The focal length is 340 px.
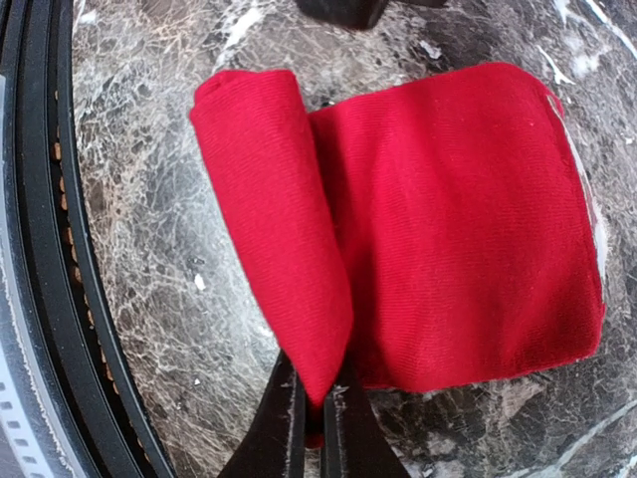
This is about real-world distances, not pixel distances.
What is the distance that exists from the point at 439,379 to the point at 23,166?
0.629ft

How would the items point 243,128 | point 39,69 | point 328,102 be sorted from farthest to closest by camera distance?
1. point 39,69
2. point 328,102
3. point 243,128

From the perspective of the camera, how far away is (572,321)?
0.07 meters

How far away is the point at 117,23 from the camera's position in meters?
0.12

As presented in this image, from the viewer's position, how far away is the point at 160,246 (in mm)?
106

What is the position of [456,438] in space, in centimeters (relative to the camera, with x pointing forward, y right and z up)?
(8.8, 4.7, -6.3)

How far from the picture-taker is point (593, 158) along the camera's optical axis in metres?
0.08

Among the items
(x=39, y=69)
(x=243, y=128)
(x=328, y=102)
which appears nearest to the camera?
(x=243, y=128)

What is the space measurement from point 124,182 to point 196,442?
0.10 metres

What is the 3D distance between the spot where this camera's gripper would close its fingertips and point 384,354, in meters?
0.02

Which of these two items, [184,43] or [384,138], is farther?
[184,43]

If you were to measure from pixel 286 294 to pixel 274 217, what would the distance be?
16 millimetres

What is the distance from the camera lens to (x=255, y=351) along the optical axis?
3.94 inches

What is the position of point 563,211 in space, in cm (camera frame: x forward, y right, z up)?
(6.8, 6.3, 0.7)

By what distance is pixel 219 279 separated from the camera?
0.336 ft

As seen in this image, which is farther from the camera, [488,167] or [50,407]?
[50,407]

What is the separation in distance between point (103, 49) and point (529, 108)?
164 millimetres

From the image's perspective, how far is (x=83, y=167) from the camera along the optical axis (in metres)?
0.11

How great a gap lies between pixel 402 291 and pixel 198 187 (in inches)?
2.73

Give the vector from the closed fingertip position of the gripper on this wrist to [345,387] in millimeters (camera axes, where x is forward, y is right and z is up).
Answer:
(-22, 6, 3)

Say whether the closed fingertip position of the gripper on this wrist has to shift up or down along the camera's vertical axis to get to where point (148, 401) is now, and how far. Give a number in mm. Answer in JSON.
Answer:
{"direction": "down", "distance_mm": 30}

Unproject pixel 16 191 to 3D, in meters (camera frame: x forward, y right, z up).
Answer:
(0.123, -0.143, 0.024)

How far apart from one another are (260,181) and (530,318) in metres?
0.07

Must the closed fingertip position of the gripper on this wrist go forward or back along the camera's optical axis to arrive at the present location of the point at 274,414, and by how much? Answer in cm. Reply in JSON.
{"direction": "back", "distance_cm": 2.9}

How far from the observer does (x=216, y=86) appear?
7.1 cm

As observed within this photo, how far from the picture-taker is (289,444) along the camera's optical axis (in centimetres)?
4.7

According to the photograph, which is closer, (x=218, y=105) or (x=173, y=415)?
(x=218, y=105)
